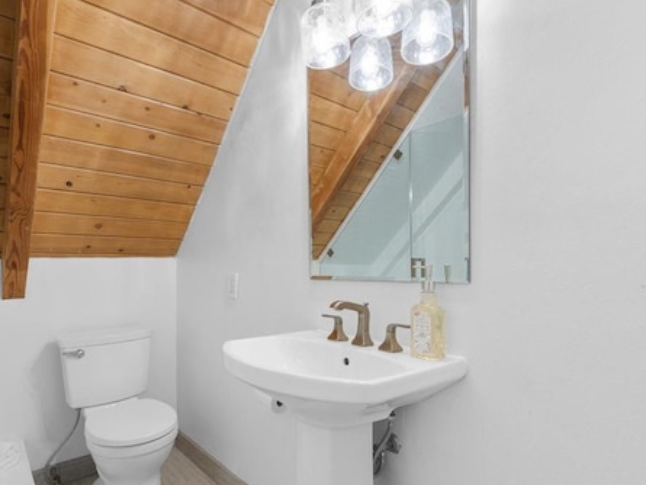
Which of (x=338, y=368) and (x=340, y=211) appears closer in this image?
(x=338, y=368)

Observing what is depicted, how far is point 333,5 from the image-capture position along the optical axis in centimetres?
136

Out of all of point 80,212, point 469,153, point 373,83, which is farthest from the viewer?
point 80,212

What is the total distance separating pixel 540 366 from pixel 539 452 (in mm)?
190

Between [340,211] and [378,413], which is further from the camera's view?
[340,211]

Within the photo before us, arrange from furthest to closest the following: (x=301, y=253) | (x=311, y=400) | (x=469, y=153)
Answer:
(x=301, y=253)
(x=469, y=153)
(x=311, y=400)

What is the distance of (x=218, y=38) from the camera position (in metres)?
1.69

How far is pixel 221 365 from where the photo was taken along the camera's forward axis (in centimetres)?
198

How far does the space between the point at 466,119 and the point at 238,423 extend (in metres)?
1.57

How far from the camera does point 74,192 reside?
1.82m

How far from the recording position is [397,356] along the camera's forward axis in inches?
42.4

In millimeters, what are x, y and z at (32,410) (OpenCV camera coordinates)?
(-1462, 845, 1918)

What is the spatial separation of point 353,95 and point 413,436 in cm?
108

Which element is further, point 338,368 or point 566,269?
point 338,368

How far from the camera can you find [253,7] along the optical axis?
66.7 inches

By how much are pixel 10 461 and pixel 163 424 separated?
0.60 metres

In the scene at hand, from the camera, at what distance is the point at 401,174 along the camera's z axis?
1232 millimetres

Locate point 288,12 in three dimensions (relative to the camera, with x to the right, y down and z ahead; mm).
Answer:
(-143, -906, 1667)

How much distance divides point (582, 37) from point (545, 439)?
0.85 m

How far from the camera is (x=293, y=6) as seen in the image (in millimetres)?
1642

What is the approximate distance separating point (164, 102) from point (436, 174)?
1.22 metres

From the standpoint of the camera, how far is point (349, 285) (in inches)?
53.1

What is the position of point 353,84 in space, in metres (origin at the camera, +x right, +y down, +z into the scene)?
(0.10, -0.51, 1.38)
